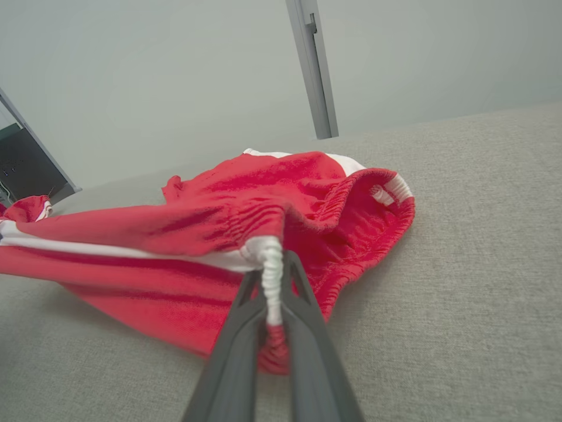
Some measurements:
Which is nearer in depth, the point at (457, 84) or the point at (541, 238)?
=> The point at (541, 238).
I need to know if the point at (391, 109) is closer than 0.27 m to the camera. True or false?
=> False.
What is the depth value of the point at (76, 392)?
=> Around 0.185 m.
